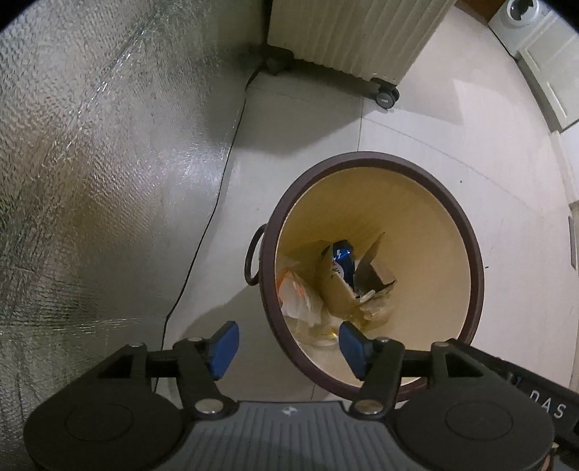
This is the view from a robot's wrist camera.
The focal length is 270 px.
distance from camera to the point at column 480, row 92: 72.6 centimeters
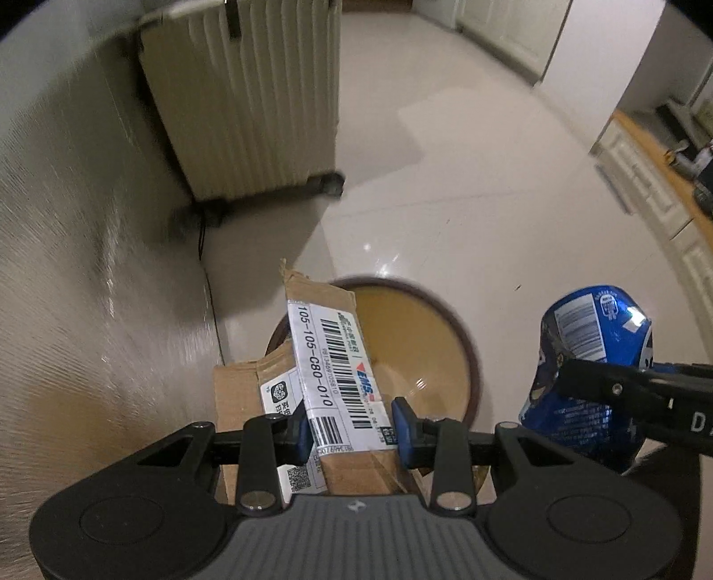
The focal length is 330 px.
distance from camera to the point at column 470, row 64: 120.6 centimeters
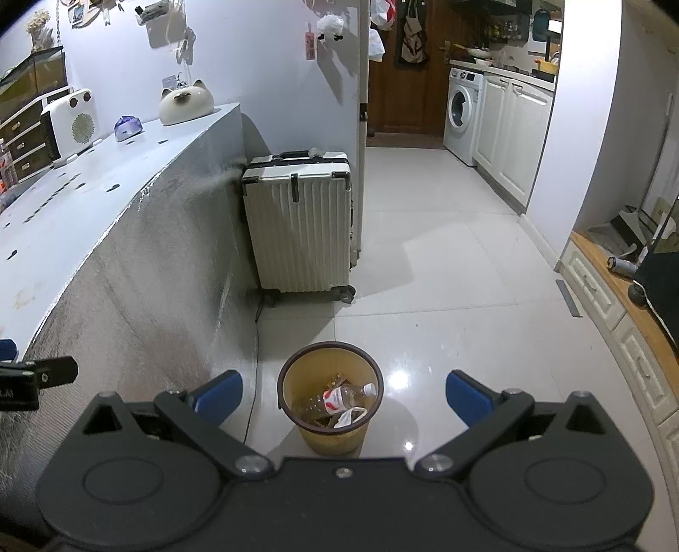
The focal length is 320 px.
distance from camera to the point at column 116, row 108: 80.0 centimeters
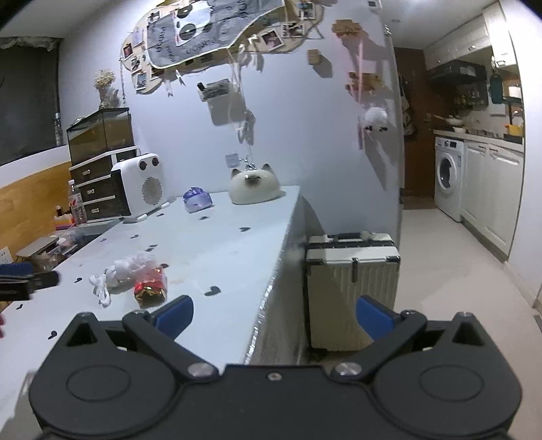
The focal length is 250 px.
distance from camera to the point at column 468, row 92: 186.6 centimeters
